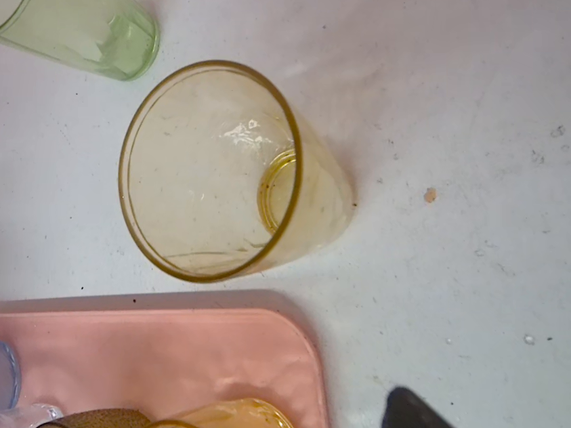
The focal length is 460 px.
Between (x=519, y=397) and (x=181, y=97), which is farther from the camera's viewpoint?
(x=519, y=397)

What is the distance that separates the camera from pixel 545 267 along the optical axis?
27.0 centimetres

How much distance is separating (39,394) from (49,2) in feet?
1.01

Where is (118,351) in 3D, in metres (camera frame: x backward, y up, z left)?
(-0.350, -0.101, 0.131)

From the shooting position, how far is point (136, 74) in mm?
355

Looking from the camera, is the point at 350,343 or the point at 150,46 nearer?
the point at 350,343

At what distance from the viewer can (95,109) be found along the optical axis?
37.7 cm

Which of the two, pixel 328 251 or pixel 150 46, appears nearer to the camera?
pixel 328 251

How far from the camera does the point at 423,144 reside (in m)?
0.29

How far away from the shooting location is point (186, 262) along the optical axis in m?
0.19

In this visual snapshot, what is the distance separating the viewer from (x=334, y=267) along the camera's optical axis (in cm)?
30.2

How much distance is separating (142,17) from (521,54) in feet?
0.80

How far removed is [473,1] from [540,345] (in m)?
0.17

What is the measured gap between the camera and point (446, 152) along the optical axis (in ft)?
0.94

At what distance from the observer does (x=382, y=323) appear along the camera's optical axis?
0.29 metres

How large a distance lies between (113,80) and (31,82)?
114 millimetres

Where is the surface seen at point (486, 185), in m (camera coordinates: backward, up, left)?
(-0.279, 0.016, -0.100)

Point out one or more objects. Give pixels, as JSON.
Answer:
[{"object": "yellow glass", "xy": [212, 172]}]
